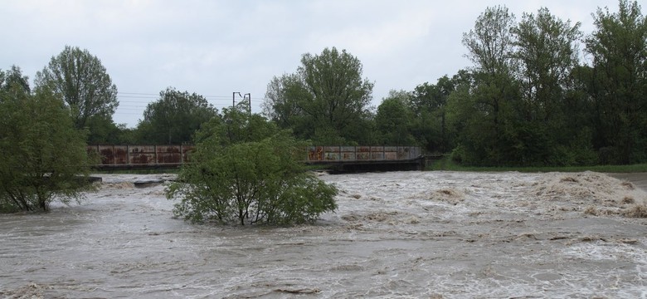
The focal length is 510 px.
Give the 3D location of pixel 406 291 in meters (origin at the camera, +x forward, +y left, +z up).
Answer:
(8.15, -1.32, -2.28)

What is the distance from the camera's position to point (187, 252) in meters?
11.6

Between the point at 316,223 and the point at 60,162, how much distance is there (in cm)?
1086

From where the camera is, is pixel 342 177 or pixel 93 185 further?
pixel 342 177

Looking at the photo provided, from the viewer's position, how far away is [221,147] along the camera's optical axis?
16516mm

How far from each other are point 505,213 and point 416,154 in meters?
50.7

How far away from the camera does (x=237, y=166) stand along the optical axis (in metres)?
15.3

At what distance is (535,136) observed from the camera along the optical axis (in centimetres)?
5662

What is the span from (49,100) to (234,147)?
9.54 meters

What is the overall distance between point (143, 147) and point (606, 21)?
4807cm

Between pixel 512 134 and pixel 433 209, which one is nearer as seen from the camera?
pixel 433 209

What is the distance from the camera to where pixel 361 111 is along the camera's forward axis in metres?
76.2

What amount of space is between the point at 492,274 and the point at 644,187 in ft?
90.1

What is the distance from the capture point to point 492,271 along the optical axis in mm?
9555

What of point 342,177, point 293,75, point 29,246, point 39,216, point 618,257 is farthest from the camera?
point 293,75

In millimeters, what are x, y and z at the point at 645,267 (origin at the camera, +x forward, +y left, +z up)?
(9570, -6075, -2213)

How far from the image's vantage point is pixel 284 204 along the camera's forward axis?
15750 millimetres

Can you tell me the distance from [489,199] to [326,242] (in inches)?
532

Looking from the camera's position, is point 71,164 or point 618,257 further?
point 71,164

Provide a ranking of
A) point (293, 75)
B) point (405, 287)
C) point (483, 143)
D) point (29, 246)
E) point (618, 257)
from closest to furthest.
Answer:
point (405, 287)
point (618, 257)
point (29, 246)
point (483, 143)
point (293, 75)

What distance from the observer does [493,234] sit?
553 inches

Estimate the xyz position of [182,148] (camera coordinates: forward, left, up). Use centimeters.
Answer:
(4541, 1258, 11)

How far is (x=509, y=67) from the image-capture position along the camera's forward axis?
193 ft
